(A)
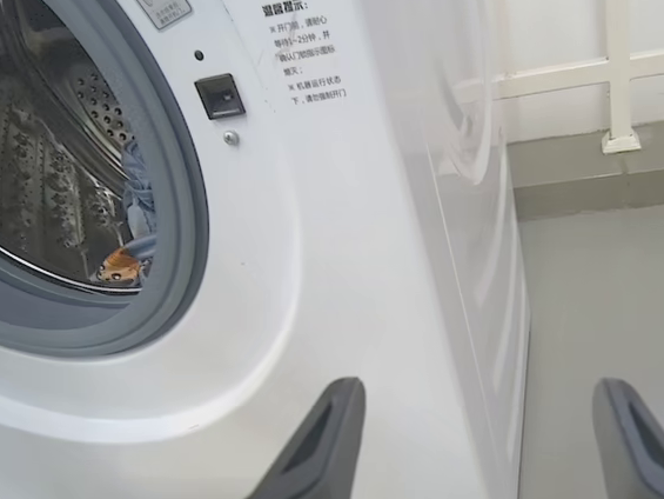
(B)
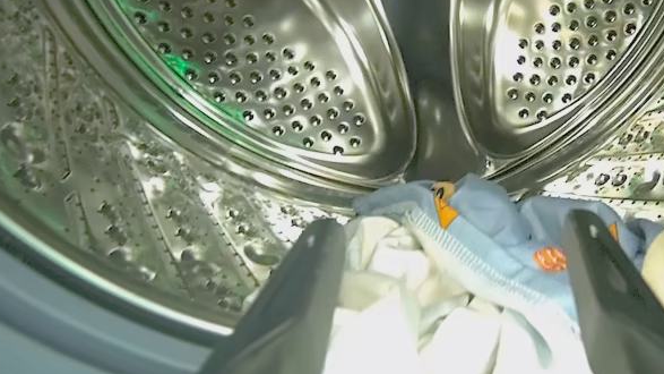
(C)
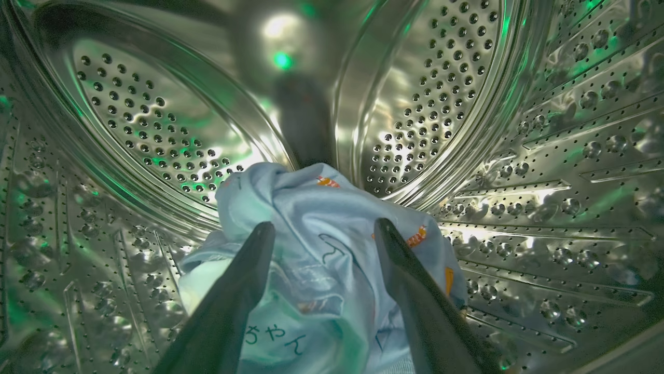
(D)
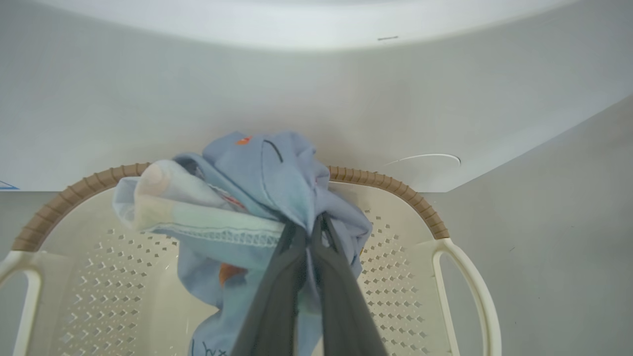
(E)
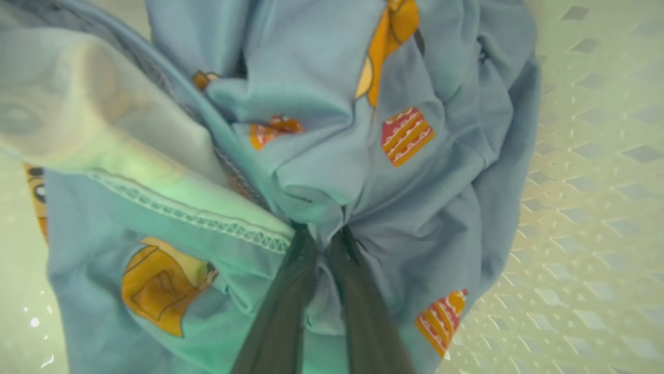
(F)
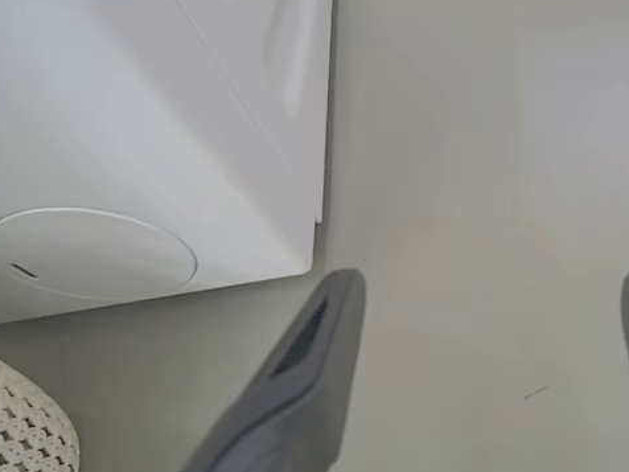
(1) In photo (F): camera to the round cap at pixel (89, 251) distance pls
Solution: approximately 15.5 inches
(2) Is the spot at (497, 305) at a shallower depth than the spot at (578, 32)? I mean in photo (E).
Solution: no
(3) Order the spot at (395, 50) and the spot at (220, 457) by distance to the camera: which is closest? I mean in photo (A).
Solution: the spot at (395, 50)
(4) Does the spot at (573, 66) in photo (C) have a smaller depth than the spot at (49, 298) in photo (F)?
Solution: yes
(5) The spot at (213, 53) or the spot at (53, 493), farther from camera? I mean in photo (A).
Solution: the spot at (53, 493)
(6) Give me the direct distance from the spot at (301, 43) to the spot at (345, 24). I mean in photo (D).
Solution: approximately 0.9 inches
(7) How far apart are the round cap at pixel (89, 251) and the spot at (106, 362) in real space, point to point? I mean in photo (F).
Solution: approximately 4.0 inches
